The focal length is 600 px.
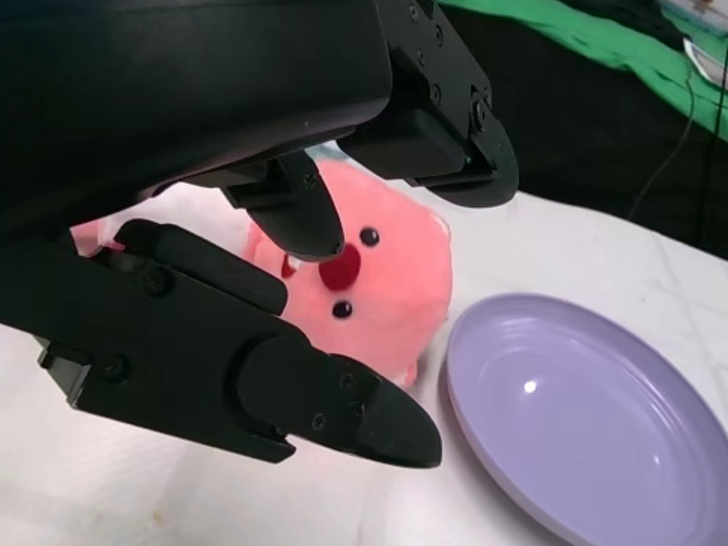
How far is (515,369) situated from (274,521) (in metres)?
0.192

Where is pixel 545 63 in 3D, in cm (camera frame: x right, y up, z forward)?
(25.4, 29.3, 81.5)

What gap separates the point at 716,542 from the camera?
1.029ft

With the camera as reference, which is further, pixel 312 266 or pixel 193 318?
pixel 312 266

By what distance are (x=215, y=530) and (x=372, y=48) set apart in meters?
0.232

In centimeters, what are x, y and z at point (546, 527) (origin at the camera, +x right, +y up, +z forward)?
(9.1, -12.7, 29.3)

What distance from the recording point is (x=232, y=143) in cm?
7.0

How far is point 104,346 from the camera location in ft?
0.275

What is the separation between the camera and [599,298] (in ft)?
1.666

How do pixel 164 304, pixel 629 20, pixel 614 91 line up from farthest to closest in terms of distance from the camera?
1. pixel 629 20
2. pixel 614 91
3. pixel 164 304

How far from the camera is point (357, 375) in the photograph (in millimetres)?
114

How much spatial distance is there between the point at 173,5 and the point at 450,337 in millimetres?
312

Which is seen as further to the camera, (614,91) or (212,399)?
(614,91)

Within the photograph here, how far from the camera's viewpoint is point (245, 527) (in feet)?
0.858

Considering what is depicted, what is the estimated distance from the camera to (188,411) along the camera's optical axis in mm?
93

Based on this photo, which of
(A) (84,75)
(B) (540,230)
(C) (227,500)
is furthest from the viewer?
(B) (540,230)

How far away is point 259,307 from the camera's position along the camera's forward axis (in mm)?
107

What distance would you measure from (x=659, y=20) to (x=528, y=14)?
46.4cm

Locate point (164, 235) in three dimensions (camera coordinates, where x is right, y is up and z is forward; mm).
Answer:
(-33, 6, 100)

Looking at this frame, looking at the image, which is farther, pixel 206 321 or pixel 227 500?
pixel 227 500

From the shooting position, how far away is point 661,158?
86.6cm

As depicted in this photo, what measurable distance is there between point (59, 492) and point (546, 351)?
11.99 inches

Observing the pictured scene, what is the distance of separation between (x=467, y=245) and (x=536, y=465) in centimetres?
21.3
